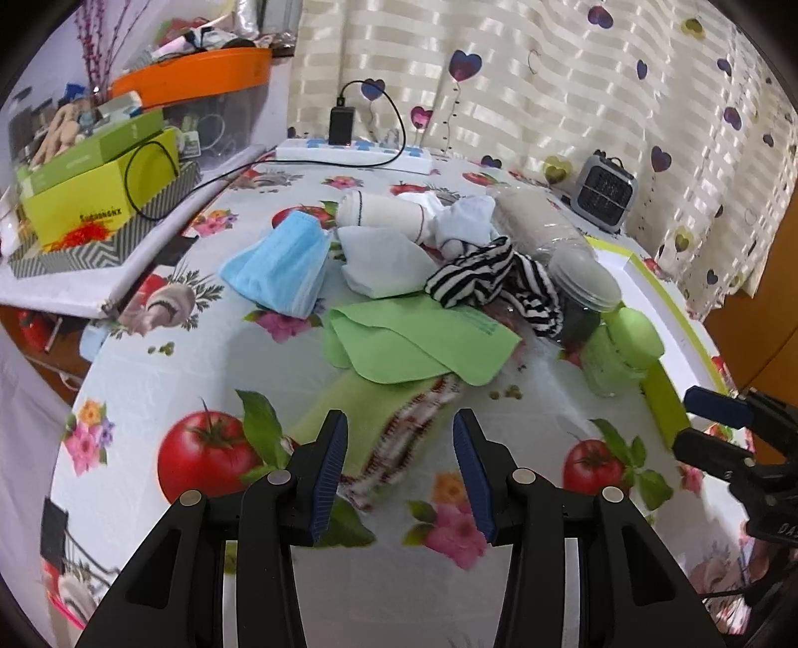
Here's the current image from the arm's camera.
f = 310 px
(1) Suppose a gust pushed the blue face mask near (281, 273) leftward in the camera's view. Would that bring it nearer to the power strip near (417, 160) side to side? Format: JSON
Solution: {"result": "no"}
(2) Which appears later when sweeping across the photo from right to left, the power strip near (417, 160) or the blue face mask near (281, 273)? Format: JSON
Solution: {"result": "the blue face mask"}
